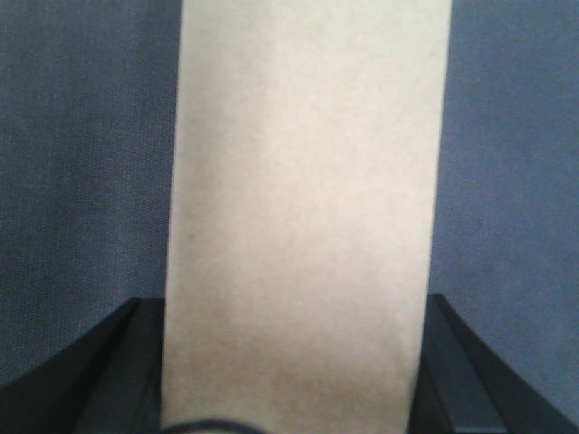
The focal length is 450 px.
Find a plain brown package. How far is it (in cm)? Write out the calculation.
Pixel: (310, 99)
Opposite edges: (172, 205), (430, 220)
Size in the image = √((430 - 172)² + (220 - 205)²) = 258 px
Physical size ≈ 4.9 cm
Depth = focal length × physical size / size in the image = 450 × 4.9 / 258 = 8.5 cm
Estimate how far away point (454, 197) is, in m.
0.367
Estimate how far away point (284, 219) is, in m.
0.084
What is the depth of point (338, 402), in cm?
8.3
